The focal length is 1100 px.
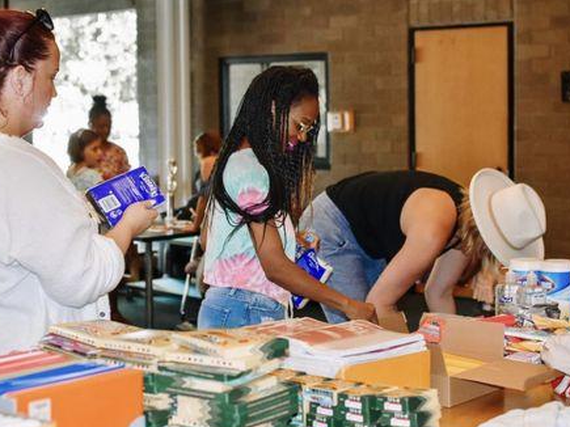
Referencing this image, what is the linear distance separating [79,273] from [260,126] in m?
1.04

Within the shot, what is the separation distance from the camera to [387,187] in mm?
3408

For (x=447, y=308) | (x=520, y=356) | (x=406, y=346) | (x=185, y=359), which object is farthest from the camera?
(x=447, y=308)

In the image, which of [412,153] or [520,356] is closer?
[520,356]

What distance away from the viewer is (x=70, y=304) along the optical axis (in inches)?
80.2

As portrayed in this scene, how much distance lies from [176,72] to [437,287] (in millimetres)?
7529

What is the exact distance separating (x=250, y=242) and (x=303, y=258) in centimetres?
30

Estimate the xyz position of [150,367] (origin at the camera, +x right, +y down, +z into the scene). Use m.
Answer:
(-0.21, 0.24, 1.74)

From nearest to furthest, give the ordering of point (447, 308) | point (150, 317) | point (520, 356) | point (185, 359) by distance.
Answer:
point (185, 359)
point (520, 356)
point (447, 308)
point (150, 317)

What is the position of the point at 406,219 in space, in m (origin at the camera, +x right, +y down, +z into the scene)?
(0.36, 0.02, 3.28)

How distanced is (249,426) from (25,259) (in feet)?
1.77

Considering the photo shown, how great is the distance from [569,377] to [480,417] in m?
0.30

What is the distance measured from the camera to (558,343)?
2.53 m

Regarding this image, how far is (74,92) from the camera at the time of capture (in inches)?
395

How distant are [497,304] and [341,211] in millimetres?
608

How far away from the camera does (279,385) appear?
174 centimetres

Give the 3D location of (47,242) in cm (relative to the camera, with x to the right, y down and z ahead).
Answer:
(-42, 5, 192)

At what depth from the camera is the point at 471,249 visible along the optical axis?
332 centimetres

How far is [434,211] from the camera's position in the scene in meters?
3.22

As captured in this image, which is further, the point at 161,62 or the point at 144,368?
the point at 161,62

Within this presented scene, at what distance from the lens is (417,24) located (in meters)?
9.41

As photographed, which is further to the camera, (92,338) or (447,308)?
(447,308)

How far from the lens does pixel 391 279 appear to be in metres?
3.19
